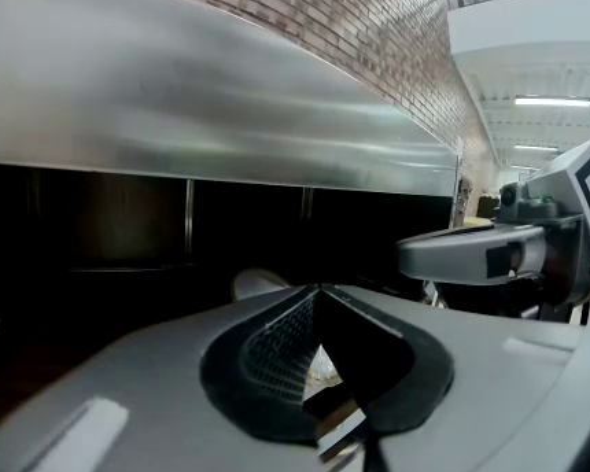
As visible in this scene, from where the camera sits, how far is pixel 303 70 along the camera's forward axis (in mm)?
89

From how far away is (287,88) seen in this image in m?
0.088

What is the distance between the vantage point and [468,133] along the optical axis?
2.104 m

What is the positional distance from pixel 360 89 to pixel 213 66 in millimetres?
100

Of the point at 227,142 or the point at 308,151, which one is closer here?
the point at 227,142

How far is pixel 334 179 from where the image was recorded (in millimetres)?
125

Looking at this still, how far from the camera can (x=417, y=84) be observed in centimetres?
106.0

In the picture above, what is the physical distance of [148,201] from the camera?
1.360ft

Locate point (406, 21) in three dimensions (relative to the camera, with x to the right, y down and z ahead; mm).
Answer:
(760, -1439, 806)

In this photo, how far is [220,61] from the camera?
67 millimetres

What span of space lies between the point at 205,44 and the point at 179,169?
5.5 centimetres

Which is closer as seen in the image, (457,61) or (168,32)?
(168,32)

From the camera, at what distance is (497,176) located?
369.1 centimetres

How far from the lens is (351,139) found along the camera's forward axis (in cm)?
12.5

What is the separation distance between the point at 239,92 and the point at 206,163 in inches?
1.40

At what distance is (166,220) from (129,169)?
1.483ft

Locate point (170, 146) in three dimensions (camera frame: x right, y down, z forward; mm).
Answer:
(-50, -33, 71)

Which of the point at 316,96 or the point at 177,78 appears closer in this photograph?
the point at 177,78

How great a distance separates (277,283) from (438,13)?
277.4 cm

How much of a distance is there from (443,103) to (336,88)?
222.6 centimetres

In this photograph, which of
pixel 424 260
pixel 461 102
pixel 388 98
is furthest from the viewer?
pixel 461 102

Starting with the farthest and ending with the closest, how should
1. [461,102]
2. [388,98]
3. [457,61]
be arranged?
1. [461,102]
2. [457,61]
3. [388,98]

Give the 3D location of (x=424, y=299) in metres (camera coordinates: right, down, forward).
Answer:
(0.276, 0.151, 0.407)
